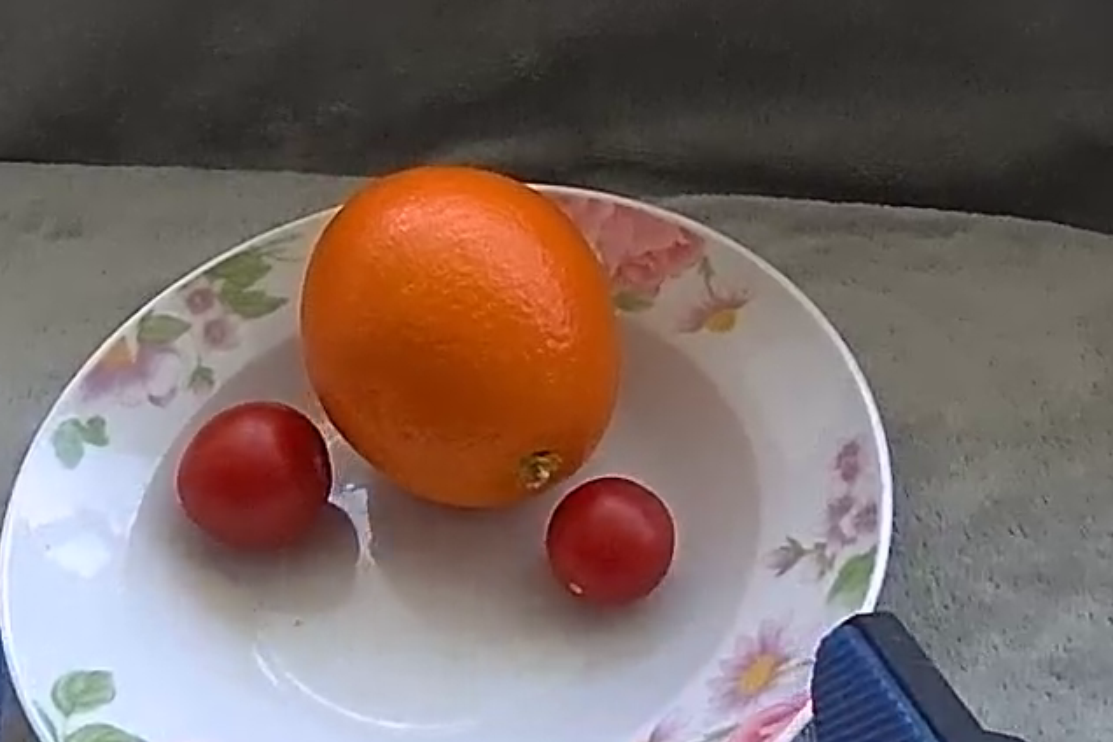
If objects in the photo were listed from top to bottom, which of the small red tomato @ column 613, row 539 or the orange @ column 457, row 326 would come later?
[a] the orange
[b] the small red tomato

[b] the small red tomato

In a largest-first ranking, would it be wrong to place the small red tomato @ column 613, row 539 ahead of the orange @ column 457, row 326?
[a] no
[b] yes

[b] yes

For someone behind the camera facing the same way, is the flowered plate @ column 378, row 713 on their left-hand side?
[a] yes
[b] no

[a] yes

